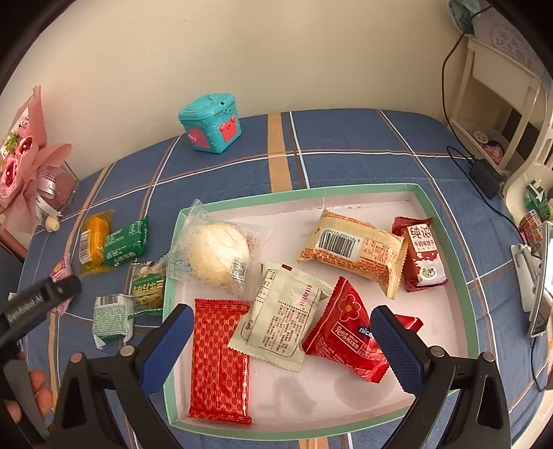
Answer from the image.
**Is the round pale bun @ 217,252 or pixel 163,88 the nearer one? Reply in plain English.**
Of the round pale bun @ 217,252 and pixel 163,88, the lower depth value goes to the round pale bun @ 217,252.

**What is the distance between the camera and pixel 290,362? Answer in metres. Reply in plain English.**
From the viewpoint of this photo, pixel 290,362 is 0.161 metres away.

**Depth reading at pixel 186,225? Answer in metres. Reply in plain English.**
Pixel 186,225 is at a depth of 0.210 metres.

**Give me the direct distance from pixel 186,225 to the round pale bun @ 217,252. Answer in metres. Reply in plain English.**
The direct distance between pixel 186,225 and the round pale bun @ 217,252 works out to 0.062 metres.

**How much distance separates the camera from pixel 204,387? Answer in metres. Reply in plain English.**
Pixel 204,387 appears at a camera distance of 0.149 metres.

**Does pixel 235,329 appear closer to the camera than pixel 249,202 in this picture? Write 1 for yes and 0 for no.**
1

